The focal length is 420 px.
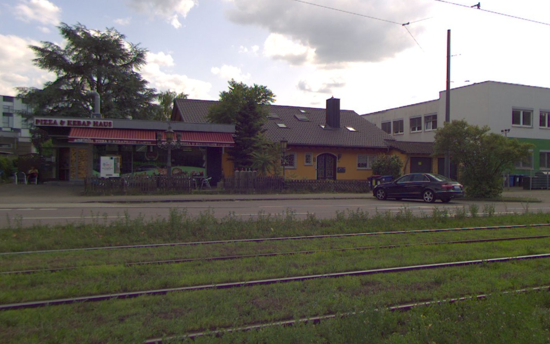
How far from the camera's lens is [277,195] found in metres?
22.4

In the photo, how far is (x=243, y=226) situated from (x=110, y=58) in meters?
53.4

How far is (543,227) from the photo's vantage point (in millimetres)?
10577

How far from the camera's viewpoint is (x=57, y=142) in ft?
91.9

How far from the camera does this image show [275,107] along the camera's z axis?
4073cm

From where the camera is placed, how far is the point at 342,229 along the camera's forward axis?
983 centimetres

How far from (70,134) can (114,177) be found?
3.56 metres

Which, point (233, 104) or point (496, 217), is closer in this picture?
point (496, 217)

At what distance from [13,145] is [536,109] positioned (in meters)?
57.9

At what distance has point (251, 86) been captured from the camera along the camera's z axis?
1180 inches

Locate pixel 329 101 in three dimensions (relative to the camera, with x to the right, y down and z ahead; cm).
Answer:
(505, -628, 3878)

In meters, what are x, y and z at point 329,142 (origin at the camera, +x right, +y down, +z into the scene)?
(4.40, -2.30, 34.19)

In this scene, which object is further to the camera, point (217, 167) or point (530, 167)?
point (530, 167)

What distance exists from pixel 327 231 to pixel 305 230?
0.51 meters

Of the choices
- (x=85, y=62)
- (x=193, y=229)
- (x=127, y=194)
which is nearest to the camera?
(x=193, y=229)

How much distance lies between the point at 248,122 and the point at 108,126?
8.62 meters

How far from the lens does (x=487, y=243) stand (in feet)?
26.7

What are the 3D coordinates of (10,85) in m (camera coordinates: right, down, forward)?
(-31.83, -10.05, 52.20)

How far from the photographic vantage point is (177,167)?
92.5 ft

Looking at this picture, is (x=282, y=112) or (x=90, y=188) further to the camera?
(x=282, y=112)

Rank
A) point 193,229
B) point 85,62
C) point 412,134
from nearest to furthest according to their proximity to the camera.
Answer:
1. point 193,229
2. point 412,134
3. point 85,62

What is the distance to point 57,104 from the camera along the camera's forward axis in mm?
51947

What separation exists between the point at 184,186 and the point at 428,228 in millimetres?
16080
